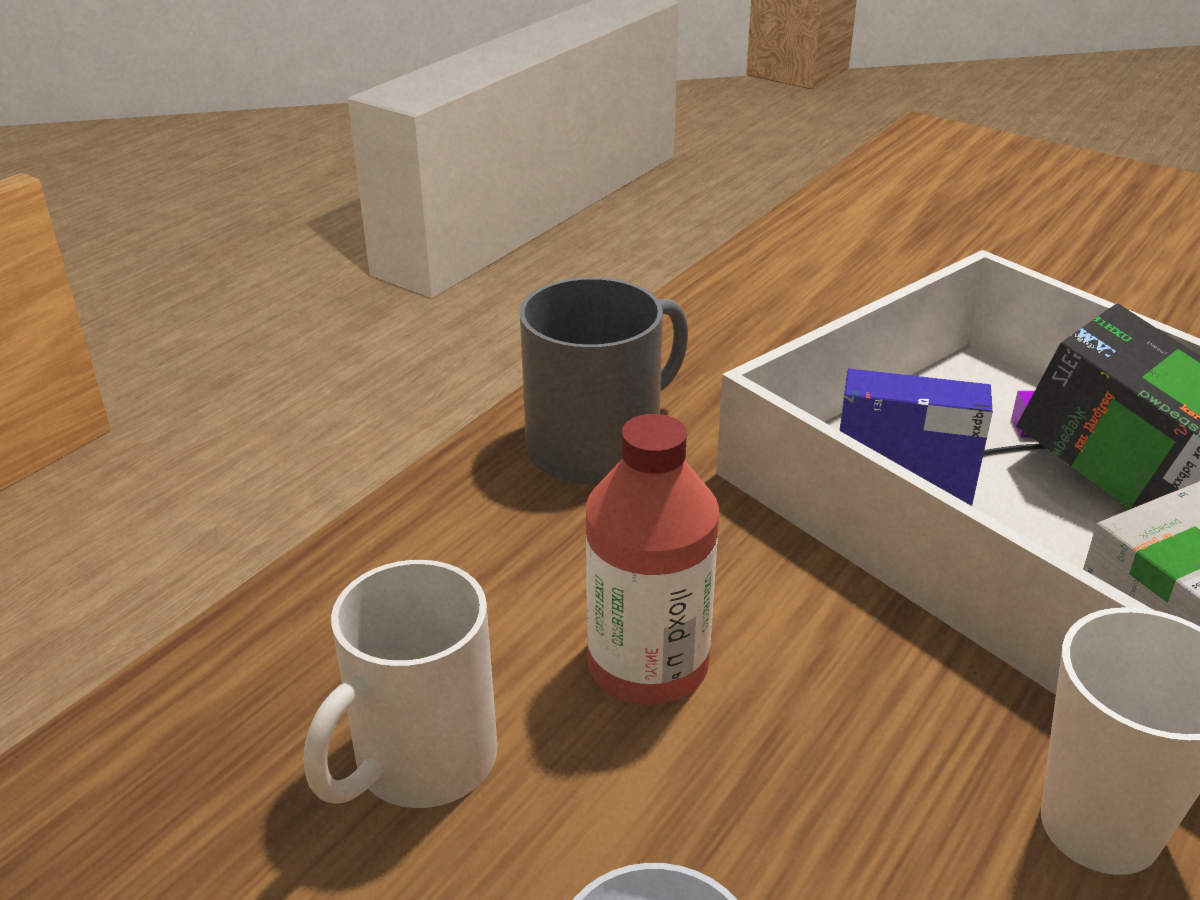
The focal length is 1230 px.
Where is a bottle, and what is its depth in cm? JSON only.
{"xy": [650, 567], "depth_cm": 57.2}
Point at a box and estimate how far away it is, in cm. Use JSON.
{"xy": [921, 425], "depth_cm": 70.9}
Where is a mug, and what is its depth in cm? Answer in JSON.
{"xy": [409, 704], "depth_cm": 53.3}
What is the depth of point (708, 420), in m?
0.836
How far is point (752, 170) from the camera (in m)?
2.936
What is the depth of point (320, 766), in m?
0.520
